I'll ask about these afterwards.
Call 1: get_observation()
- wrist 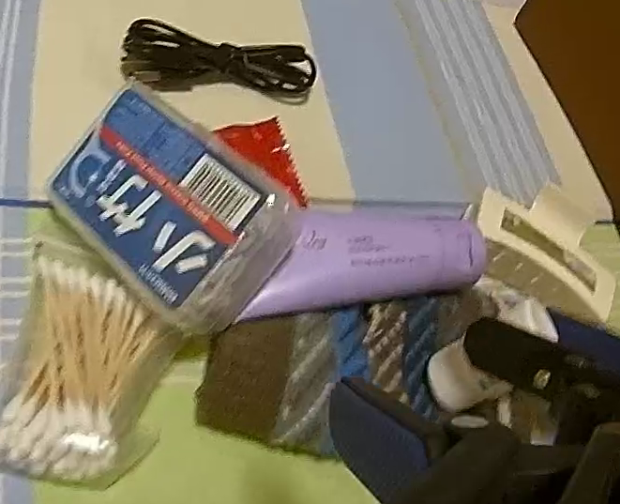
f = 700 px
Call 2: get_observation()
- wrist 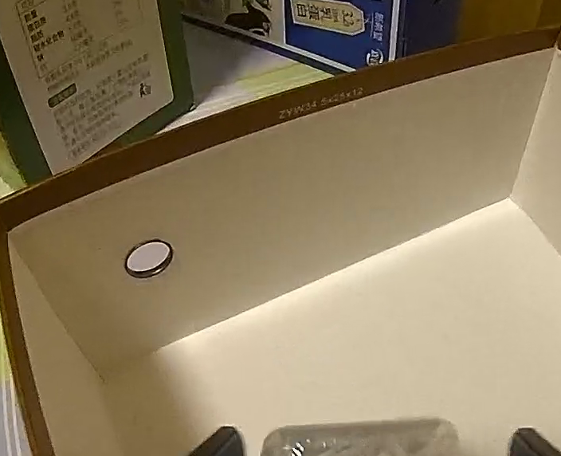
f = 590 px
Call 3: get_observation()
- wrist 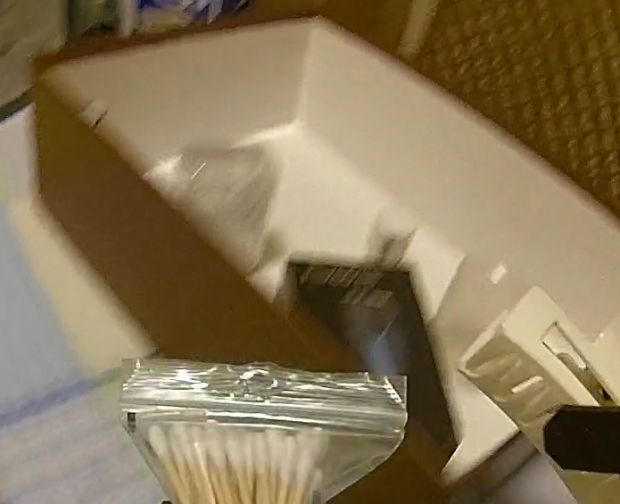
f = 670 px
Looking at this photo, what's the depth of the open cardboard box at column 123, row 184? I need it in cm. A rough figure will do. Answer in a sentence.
It's about 32 centimeters away.
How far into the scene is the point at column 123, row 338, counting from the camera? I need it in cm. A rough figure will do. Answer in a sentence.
The point at column 123, row 338 sits about 37 centimeters away.
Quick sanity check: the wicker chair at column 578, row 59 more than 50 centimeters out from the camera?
Yes.
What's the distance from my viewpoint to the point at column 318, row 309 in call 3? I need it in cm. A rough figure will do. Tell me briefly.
35 centimeters from the camera.
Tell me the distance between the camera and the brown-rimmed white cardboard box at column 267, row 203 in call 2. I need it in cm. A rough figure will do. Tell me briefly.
Close to 23 centimeters.
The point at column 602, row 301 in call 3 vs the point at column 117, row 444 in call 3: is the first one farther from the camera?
Yes.
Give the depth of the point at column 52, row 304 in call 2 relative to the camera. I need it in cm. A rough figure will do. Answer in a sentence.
Its depth is about 22 centimeters.
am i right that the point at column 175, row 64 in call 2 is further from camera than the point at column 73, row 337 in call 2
Yes.
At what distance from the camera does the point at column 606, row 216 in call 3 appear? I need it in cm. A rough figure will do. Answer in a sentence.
I'd estimate 38 centimeters.
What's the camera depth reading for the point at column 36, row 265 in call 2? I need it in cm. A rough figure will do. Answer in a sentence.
It's 20 centimeters away.
